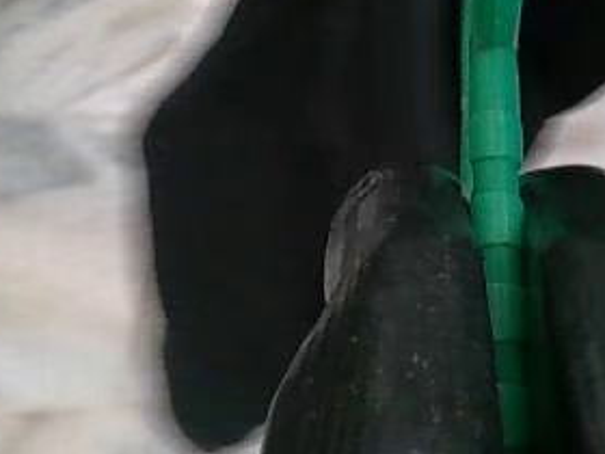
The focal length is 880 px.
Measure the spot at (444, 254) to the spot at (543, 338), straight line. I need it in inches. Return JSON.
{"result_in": 0.4}
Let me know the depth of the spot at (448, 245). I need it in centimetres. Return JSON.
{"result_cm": 7.2}
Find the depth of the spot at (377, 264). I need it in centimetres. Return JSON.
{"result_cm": 7.1}
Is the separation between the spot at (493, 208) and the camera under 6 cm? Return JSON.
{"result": false}
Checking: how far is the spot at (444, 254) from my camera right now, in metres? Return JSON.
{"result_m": 0.071}
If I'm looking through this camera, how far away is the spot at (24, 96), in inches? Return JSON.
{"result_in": 41.6}
